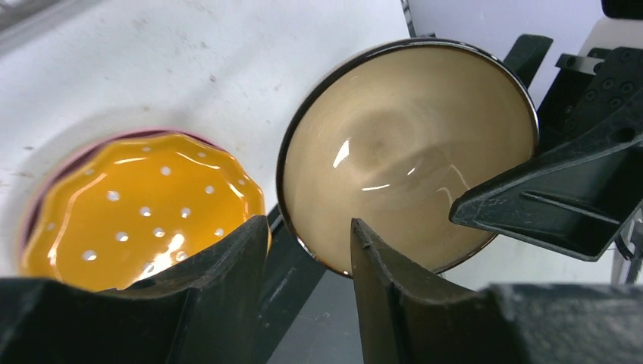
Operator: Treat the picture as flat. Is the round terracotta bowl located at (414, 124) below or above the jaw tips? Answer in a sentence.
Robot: The round terracotta bowl located at (414, 124) appears above the jaw tips in the picture.
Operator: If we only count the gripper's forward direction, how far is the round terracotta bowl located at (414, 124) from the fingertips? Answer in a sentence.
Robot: Along the tool axis, the round terracotta bowl located at (414, 124) sits beyond the tool tip by 7.2 centimeters.
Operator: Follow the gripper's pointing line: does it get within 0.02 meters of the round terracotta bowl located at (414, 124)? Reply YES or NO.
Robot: NO.
